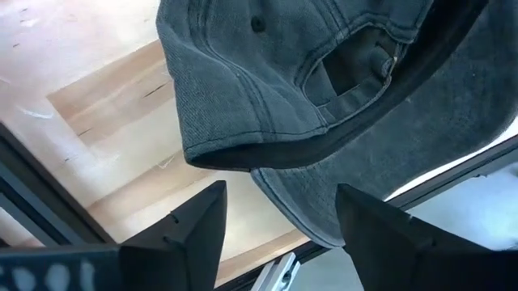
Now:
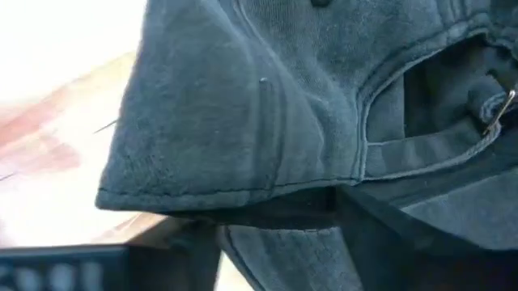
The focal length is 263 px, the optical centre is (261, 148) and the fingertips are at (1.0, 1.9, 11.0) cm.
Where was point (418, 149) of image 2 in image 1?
[348, 101]
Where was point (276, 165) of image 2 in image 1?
[270, 118]
